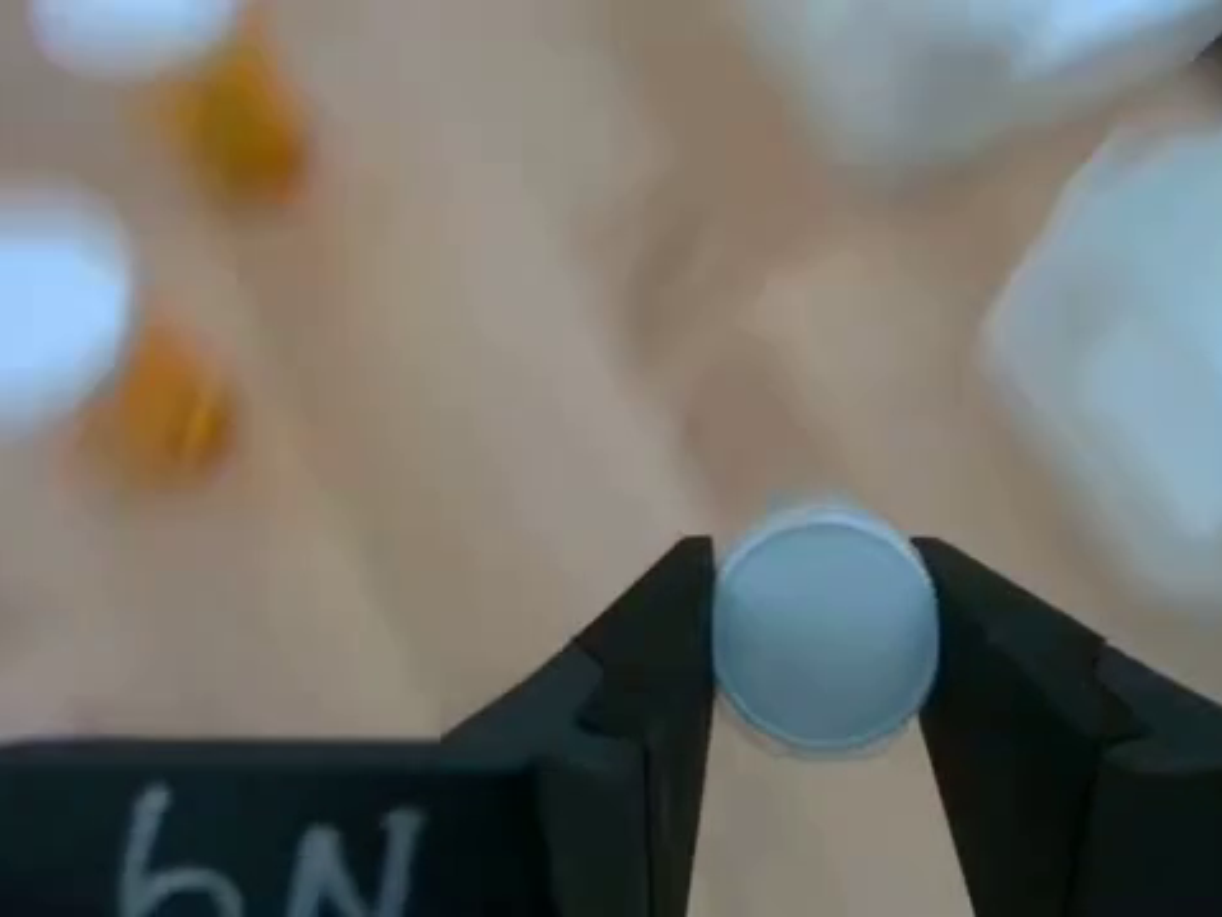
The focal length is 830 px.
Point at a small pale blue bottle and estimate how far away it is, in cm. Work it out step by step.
Pixel: (821, 635)
Edge pixels: (714, 631), (940, 631)
Size in the image = 940 - 714 = 226 px
Actual size: about 2.5 cm
Distance = focal length * actual size / size in the image = 830 * 2.5 / 226 = 9.2 cm
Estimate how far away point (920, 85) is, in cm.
24.6
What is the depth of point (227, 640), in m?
0.218
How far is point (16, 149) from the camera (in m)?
0.257
